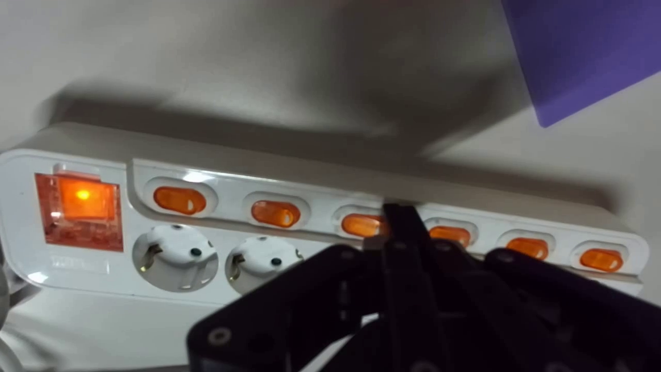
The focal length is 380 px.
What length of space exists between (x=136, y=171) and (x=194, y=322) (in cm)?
13.1

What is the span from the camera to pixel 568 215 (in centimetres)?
18.4

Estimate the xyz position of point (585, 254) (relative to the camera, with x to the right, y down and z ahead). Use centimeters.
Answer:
(12.2, 3.2, 18.3)

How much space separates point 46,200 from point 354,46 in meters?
0.147

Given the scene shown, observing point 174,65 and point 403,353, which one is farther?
point 174,65

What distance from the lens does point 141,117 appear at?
0.183 metres

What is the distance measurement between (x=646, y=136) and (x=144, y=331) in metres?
0.320

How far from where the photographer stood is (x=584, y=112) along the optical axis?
197 millimetres

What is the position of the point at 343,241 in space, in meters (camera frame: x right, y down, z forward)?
(0.005, 0.024, 0.172)

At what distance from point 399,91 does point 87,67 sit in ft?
0.474

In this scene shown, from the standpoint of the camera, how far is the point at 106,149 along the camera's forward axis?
0.520ft

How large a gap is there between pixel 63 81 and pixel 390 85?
0.151m

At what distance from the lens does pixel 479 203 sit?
0.176m

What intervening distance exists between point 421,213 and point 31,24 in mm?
187

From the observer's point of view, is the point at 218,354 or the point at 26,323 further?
the point at 26,323

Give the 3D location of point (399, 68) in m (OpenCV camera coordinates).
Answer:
(0.032, -0.057, 0.180)

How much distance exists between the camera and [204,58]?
173 millimetres

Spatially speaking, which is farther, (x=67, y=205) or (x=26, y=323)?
(x=26, y=323)

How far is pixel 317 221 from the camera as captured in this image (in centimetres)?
16.8

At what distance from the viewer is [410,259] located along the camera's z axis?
116 mm

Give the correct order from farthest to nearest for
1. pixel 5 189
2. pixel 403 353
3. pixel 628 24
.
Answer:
pixel 628 24 > pixel 5 189 > pixel 403 353

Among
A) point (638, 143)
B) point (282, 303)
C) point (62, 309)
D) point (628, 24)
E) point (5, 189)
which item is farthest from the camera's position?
point (62, 309)

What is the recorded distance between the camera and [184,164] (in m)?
0.156
